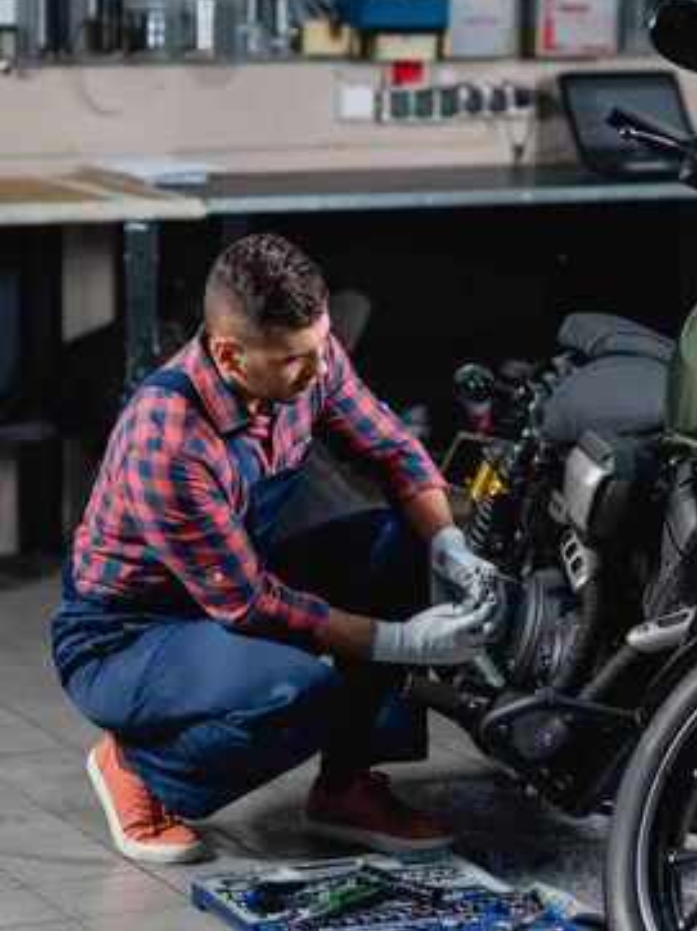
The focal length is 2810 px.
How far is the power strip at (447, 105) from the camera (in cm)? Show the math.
Edge pixels: (376, 105), (536, 98)
Actual size ≈ 40.8 cm
Size in the image = √((536 − 376)² + (105 − 98)²) = 160 px
Distance from the camera = focal length × actual size ÷ size in the image = 2810 × 40.8 ÷ 160 = 716.5 cm
